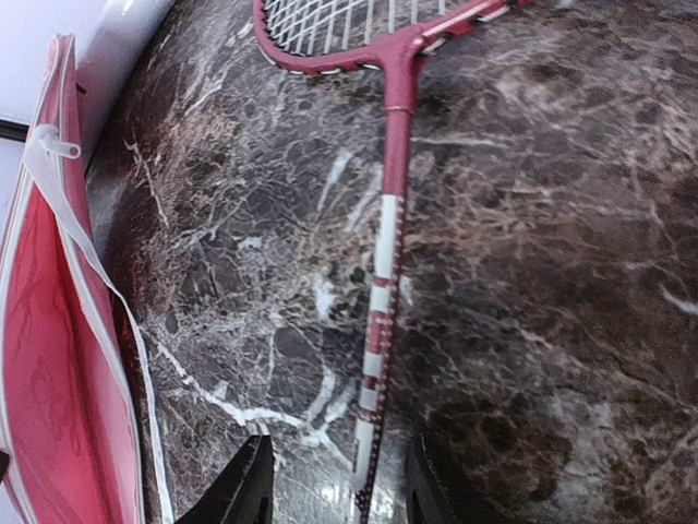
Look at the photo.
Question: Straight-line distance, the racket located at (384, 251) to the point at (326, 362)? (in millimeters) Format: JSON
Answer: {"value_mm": 50}

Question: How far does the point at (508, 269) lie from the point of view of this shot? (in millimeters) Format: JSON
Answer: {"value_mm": 87}

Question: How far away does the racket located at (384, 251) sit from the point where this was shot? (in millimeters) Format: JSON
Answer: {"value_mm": 89}

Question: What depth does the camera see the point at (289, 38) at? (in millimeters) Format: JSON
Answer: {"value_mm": 154}

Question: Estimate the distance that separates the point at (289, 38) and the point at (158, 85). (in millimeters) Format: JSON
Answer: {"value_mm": 173}

